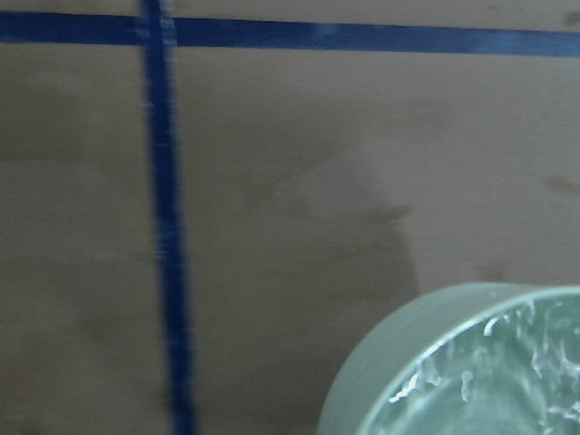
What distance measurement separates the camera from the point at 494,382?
0.626 ft

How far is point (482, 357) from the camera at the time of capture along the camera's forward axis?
18.9 cm

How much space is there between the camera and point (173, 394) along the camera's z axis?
215 mm

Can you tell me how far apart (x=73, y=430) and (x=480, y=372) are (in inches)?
5.60

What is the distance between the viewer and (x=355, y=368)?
0.181 metres

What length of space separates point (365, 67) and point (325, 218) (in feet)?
0.195

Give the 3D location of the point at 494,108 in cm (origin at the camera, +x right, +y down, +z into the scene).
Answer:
(8.3, -4.5, 23.4)

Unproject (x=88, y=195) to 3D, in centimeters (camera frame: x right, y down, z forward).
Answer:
(-7.0, -0.7, 19.8)

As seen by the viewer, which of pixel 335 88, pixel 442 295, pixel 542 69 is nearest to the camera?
pixel 442 295

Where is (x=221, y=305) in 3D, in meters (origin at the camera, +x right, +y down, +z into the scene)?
(-0.025, 0.033, 0.215)

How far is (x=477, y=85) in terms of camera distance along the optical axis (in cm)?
23.1

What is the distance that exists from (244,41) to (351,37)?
0.041 meters

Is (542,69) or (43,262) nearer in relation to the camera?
(43,262)

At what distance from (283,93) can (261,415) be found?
0.123 m

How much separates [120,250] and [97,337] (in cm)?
3.2

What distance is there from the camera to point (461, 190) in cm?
23.5

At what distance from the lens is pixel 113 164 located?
0.199 meters

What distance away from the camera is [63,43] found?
0.622ft

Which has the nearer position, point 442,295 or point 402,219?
point 442,295

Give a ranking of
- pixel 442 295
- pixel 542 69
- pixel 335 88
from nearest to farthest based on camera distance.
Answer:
pixel 442 295 < pixel 335 88 < pixel 542 69

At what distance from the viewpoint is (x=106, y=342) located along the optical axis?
20.6cm

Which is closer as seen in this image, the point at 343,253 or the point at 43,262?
the point at 43,262

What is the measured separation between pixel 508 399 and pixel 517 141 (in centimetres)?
10.5
